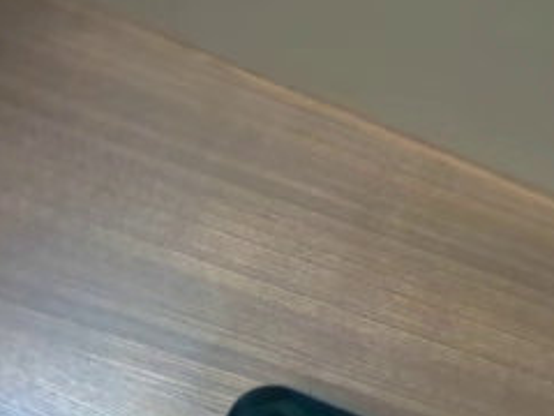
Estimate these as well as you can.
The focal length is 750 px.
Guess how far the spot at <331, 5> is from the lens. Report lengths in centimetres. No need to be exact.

58cm.

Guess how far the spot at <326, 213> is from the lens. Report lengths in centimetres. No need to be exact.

57cm.

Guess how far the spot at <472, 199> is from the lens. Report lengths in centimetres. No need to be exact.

59cm.

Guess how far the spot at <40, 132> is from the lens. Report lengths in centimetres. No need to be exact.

59cm.

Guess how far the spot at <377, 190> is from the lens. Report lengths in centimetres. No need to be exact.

58cm.

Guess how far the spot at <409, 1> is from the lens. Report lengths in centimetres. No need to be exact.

54cm.

